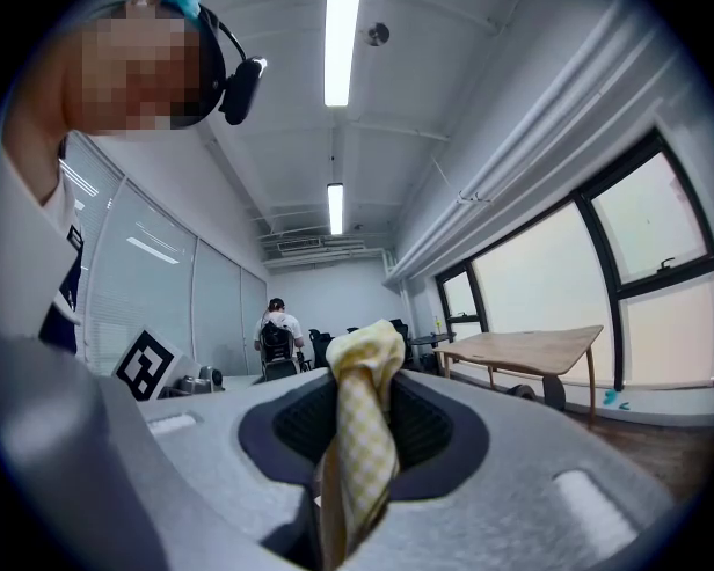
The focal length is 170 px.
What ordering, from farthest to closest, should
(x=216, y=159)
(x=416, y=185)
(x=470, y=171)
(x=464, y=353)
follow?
(x=416, y=185)
(x=216, y=159)
(x=470, y=171)
(x=464, y=353)

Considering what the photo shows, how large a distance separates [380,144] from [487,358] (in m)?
2.853

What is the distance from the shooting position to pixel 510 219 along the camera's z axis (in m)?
1.419

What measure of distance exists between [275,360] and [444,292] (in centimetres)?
317.9

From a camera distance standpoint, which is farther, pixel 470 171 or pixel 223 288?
pixel 223 288

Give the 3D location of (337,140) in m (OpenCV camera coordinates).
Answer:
(-0.274, -2.045, 2.042)

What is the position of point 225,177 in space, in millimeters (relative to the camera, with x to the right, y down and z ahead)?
(-2271, -1849, 2310)

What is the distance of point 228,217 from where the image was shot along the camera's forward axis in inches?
99.25

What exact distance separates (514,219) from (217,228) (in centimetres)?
384.5

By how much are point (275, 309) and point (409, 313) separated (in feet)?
10.016

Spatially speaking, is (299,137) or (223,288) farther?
(223,288)

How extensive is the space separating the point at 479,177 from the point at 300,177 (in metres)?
2.681

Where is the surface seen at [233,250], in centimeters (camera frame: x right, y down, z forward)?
(-215.8, -60.3, 266.7)

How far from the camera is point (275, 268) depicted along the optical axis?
4346mm

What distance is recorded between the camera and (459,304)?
293.2cm

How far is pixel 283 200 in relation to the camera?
122.74 inches

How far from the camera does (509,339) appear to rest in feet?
4.345

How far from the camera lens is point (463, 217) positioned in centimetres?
165.1

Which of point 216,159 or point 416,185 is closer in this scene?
point 216,159

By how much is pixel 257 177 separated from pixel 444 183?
2.967 meters

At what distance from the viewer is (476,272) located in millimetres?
2393

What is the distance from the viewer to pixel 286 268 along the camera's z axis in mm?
4374

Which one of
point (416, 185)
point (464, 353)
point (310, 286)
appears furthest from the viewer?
point (310, 286)
